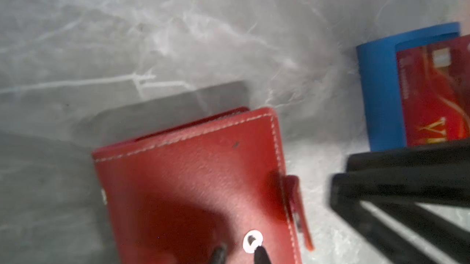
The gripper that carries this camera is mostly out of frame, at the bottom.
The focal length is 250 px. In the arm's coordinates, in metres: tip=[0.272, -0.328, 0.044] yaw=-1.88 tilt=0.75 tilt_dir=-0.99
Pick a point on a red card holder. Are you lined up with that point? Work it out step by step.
Red card holder: pixel (193, 181)
Going straight down, the gripper lands at: (236, 248)
Gap right in the picture ~ -0.019 m
Gap up in the picture ~ 0.027 m
Picture right, in the arm's axes = (cos(yaw), sin(yaw)) = (cos(-1.88), sin(-1.88)) = (-0.304, -0.953)
Picture up, in the arm's axes = (-sin(yaw), cos(yaw)) = (0.953, -0.304)
Move = gap right * picture right + gap up * picture up = -0.019 * (-0.304, -0.953) + 0.027 * (0.953, -0.304) = (0.032, 0.010) m
New position = tip + move = (0.272, -0.328) + (0.032, 0.010) = (0.304, -0.318) m
Length of the move = sqrt(0.032**2 + 0.010**2) = 0.034 m
Lined up (within 0.02 m)? 0.034 >= 0.02, so no
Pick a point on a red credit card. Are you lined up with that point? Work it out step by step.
Red credit card: pixel (449, 71)
Going straight down, the gripper lands at: (236, 248)
Gap right in the picture ~ 0.141 m
Gap up in the picture ~ 0.084 m
Picture right, in the arm's axes = (cos(yaw), sin(yaw)) = (cos(-1.88), sin(-1.88)) = (-0.304, -0.953)
Picture up, in the arm's axes = (-sin(yaw), cos(yaw)) = (0.953, -0.304)
Move = gap right * picture right + gap up * picture up = 0.141 * (-0.304, -0.953) + 0.084 * (0.953, -0.304) = (0.037, -0.160) m
New position = tip + move = (0.272, -0.328) + (0.037, -0.160) = (0.309, -0.488) m
Length of the move = sqrt(0.037**2 + (-0.160)**2) = 0.164 m
Lined up (within 0.02 m)? 0.164 >= 0.02, so no
